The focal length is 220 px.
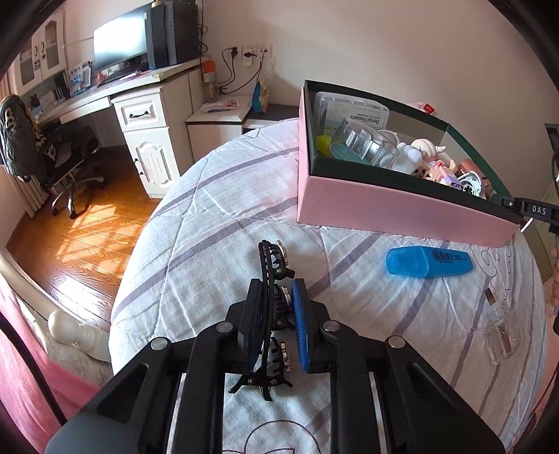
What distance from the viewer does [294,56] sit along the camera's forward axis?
90.8 cm

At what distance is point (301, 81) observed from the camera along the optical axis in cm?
102.8

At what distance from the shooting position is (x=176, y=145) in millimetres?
902

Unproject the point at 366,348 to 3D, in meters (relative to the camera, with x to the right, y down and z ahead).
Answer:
(0.035, 0.045, 0.068)

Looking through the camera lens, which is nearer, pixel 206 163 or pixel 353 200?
pixel 353 200

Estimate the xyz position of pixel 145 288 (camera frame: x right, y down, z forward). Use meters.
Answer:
(-0.084, 0.038, 0.119)

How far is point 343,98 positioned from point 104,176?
72.62 inches

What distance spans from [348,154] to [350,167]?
0.119ft

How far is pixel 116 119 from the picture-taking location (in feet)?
4.135

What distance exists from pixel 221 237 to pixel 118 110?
3.408ft

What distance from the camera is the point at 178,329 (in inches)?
4.17

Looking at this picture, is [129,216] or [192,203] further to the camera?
[129,216]

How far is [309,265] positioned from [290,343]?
0.053 metres

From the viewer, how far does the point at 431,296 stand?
0.413ft

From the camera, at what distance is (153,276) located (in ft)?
0.410

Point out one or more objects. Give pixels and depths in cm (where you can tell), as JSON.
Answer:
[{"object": "bed", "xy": [217, 224], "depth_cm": 15.4}, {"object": "pink box", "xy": [391, 206], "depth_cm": 14.2}, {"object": "black hair clip", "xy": [271, 258], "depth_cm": 12.9}, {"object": "blue highlighter", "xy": [428, 261], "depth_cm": 12.9}, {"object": "clear bottle", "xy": [501, 335]}]

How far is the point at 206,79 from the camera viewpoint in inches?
36.88

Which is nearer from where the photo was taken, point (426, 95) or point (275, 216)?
point (275, 216)
